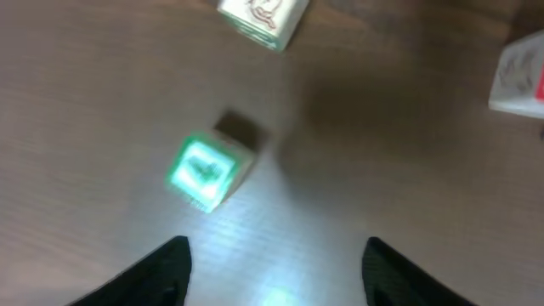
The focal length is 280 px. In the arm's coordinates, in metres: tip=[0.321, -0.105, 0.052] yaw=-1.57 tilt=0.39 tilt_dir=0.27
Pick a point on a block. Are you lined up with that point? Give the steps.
Block: at (265, 19)
Where the gripper would land: (284, 203)
Gap right in the picture ≈ -0.008 m
Gap up in the picture ≈ 0.089 m
Picture right, in the arm's axes = (cos(yaw), sin(yaw)) = (cos(-1.57), sin(-1.57)) = (0.001, -1.000)
Picture up, in the arm's axes = (-sin(yaw), cos(yaw)) = (1.000, 0.001)
Move = gap right × picture right + gap up × picture up = -0.008 × (0.001, -1.000) + 0.089 × (1.000, 0.001) = (0.089, 0.008) m
Target = tip + move = (0.321, -0.105) + (0.089, 0.008) = (0.410, -0.097) m
Length of the move = √(0.089² + 0.008²) = 0.089 m
Lined up (within 0.02 m)? 0.089 ≥ 0.02, so no
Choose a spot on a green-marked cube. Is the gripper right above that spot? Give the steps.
Green-marked cube: at (214, 160)
Where the gripper would land: (284, 203)
Gap right in the picture ≈ -0.031 m
Gap up in the picture ≈ 0.027 m
Picture right, in the arm's axes = (cos(yaw), sin(yaw)) = (cos(-1.57), sin(-1.57)) = (0.001, -1.000)
Picture up, in the arm's axes = (-sin(yaw), cos(yaw)) = (1.000, 0.001)
Move = gap right × picture right + gap up × picture up = -0.031 × (0.001, -1.000) + 0.027 × (1.000, 0.001) = (0.027, 0.031) m
Target = tip + move = (0.321, -0.105) + (0.027, 0.031) = (0.348, -0.074) m
Length of the move = √(0.027² + 0.031²) = 0.041 m
Lined up (within 0.02 m)? 0.041 ≥ 0.02, so no
